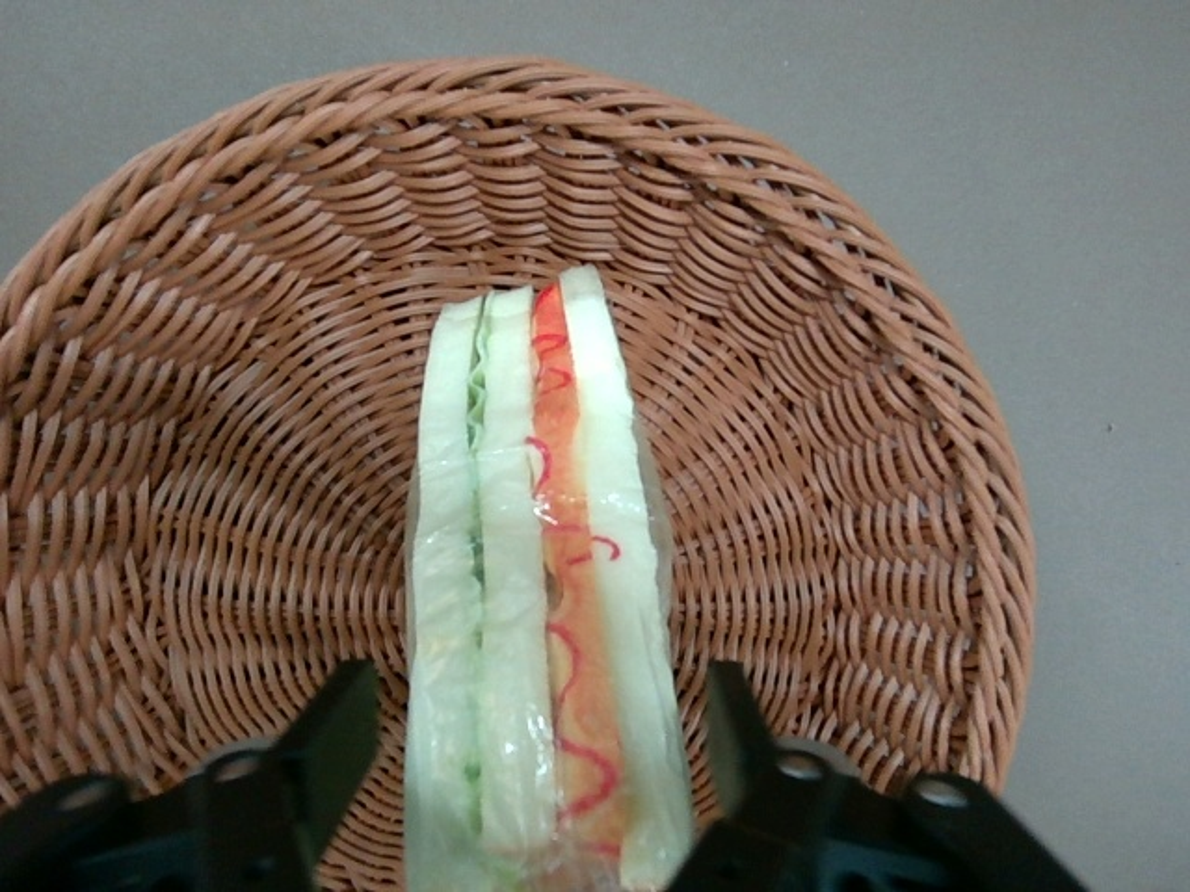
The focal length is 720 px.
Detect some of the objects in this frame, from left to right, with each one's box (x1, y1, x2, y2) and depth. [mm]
brown wicker basket: [0, 59, 1034, 888]; 215 mm
wrapped sandwich: [405, 268, 694, 892]; 124 mm

